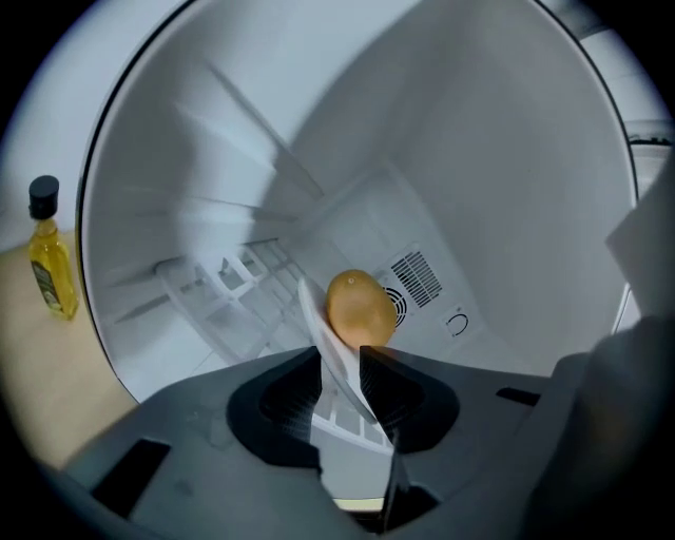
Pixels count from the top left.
how much further is the surface at (x=322, y=250) than the surface at (x=320, y=350) from the cam
Spell it out. one hundred fifteen millimetres
how far away is the surface at (x=351, y=249) from the camera in this shot
Spell it out. two hundred six millimetres
Could you figure out which of the surface at (x=463, y=229) and the surface at (x=267, y=165) is farther away? the surface at (x=463, y=229)
From the camera, how far is the surface at (x=379, y=342)? Spell it out. one hundred nineteen millimetres
How much distance separates the camera from the surface at (x=315, y=261)? Spell it out. two hundred fourteen millimetres
